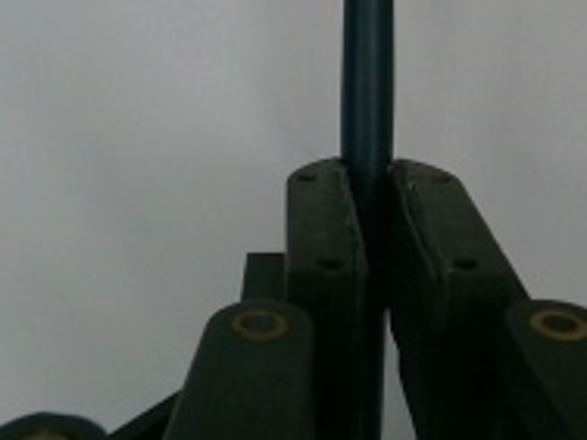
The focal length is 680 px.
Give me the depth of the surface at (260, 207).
approximately 0.13 meters
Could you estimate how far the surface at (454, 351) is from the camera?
approximately 0.07 meters
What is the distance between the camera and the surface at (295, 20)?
approximately 0.13 meters
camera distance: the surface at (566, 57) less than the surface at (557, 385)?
no
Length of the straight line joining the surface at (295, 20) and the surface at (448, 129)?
approximately 0.04 meters
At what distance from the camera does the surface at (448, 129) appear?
approximately 0.13 meters
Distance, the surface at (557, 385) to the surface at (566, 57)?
approximately 0.09 meters
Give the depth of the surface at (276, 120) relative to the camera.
approximately 0.13 meters
